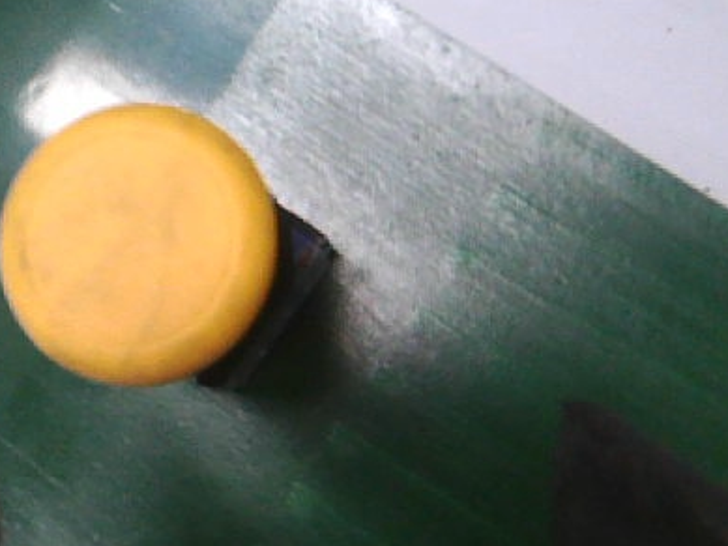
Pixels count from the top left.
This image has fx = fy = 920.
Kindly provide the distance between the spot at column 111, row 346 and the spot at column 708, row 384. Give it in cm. Straight line: 11.8 cm.
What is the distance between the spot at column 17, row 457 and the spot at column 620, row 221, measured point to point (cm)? They're about 13.1 cm apart.
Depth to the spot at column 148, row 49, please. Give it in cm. Looks like 19.5 cm.
